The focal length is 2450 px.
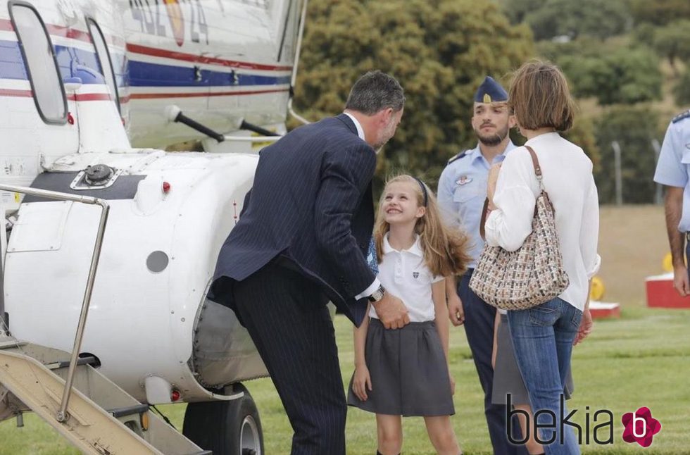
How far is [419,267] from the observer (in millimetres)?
12695

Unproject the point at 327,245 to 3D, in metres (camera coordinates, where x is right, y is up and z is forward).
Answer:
(-0.08, -0.08, 10.48)

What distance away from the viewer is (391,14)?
73000 mm

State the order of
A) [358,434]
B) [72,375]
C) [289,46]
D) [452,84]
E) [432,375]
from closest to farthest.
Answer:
[72,375], [432,375], [358,434], [289,46], [452,84]

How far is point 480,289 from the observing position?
34.4 feet

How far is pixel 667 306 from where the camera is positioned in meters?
42.5

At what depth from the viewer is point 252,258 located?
421 inches

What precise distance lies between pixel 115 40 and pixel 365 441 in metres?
3.48

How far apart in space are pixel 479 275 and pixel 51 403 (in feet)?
6.32

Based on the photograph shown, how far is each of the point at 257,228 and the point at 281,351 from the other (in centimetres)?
56

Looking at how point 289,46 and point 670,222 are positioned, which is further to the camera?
point 289,46

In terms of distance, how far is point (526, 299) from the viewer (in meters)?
10.1

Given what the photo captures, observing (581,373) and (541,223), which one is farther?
(581,373)

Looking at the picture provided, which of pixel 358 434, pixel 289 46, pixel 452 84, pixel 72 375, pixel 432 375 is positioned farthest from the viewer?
pixel 452 84

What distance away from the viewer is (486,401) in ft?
44.3

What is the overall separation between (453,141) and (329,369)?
61.8m

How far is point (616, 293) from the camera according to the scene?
6475 cm

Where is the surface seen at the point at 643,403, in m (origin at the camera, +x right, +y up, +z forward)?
(2.44, -1.44, 20.00)

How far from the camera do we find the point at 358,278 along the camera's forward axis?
10687mm

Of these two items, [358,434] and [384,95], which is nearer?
[384,95]

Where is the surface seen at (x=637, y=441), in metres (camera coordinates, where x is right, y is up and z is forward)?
(1.92, -1.41, 16.05)

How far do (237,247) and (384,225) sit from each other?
2258 mm

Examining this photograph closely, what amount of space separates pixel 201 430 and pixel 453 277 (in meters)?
1.60
